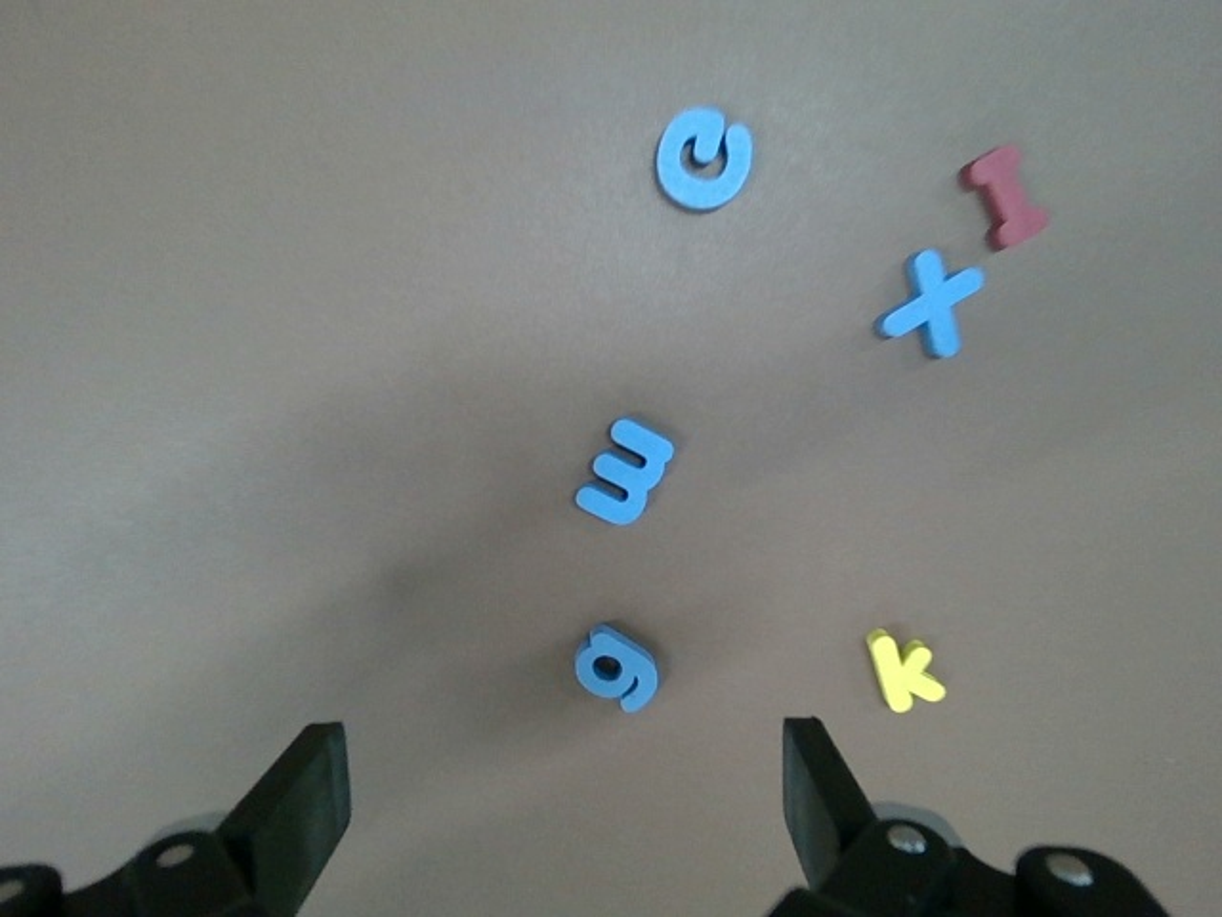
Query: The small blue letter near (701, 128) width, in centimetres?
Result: My estimate is 3.1cm.
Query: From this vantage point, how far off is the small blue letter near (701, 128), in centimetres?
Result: The depth is 24.5cm.
